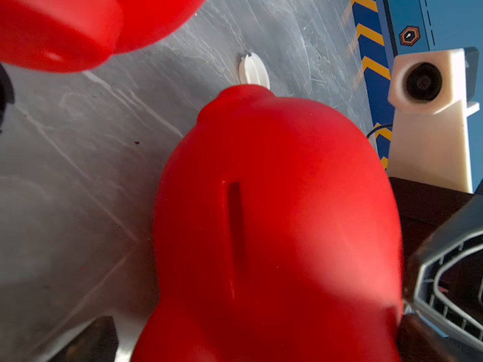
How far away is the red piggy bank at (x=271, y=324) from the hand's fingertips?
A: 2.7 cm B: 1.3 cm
B
